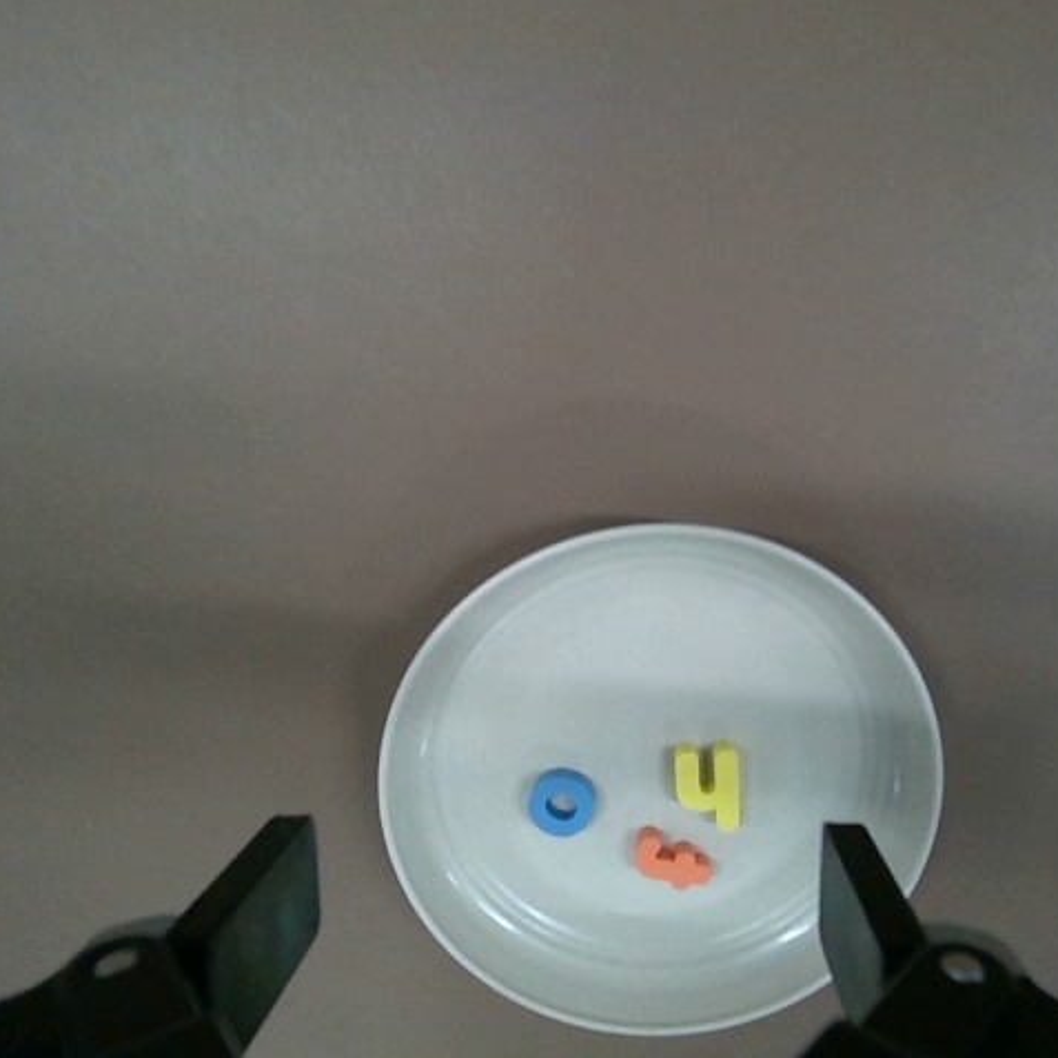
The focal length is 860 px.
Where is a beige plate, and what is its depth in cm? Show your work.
Pixel: (582, 637)
Edge pixels: (477, 976), (838, 579)
Span in the image = √((838 − 477)² + (976 − 579)²) = 537 px
True span ≈ 19.8 cm
Depth = focal length × true span / span in the image = 860 × 19.8 / 537 = 31.7 cm
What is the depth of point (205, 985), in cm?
11.2
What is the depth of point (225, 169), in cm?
27.8
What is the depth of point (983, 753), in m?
0.326
